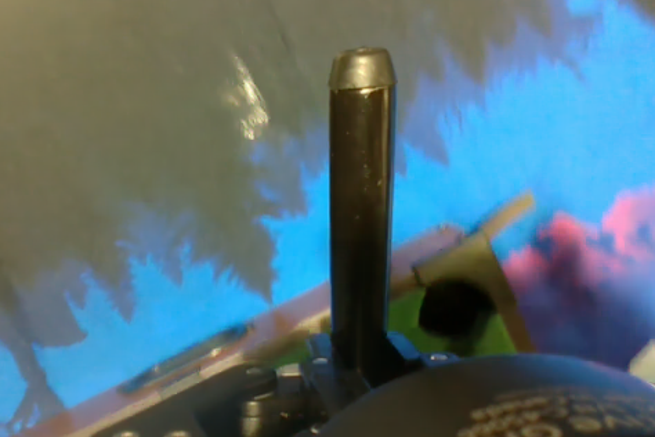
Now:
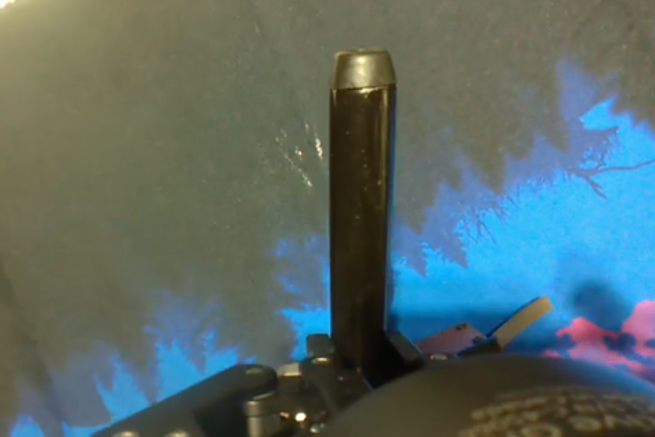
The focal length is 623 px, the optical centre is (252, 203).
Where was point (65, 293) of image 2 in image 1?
[28, 208]
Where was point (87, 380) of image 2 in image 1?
[58, 298]
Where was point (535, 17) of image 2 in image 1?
out of view
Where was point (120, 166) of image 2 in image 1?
[79, 69]
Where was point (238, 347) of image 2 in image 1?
[215, 259]
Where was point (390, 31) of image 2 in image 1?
out of view
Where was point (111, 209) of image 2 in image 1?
[71, 116]
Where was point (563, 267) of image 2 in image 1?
[545, 158]
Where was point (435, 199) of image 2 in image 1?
[416, 93]
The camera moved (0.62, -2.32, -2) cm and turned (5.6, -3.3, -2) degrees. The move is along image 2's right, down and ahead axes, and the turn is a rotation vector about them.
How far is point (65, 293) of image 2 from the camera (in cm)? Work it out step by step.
Match in image 1: (28, 208)
Lens distortion: small
With the camera's turn undone = (28, 208) rotated by (-5.6, 3.3, 2) degrees = (66, 261)
Shift in y = 261 - 293 = -32 px
Pixels from centre = 261 - 203 = 58 px
Depth = (focal length * move down - pixels from centre * move ahead) / shift = (623 * (-2.32) - 58 * (-2)) / (-32) = (-1445.36 - (-116)) / (-32) = -1329.36 / (-32) = 41.5 cm
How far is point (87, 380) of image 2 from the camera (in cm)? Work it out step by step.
Match in image 1: (58, 298)
Lens distortion: small
With the camera's turn undone = (58, 298) rotated by (-5.6, 3.3, 2) degrees = (89, 353)
Shift in y = 353 - 380 = -27 px
Pixels from centre = 353 - 203 = 150 px
Depth = (focal length * move down - pixels from centre * move ahead) / shift = (623 * (-2.32) - 150 * (-2)) / (-27) = (-1445.36 - (-300)) / (-27) = -1145.36 / (-27) = 42.4 cm
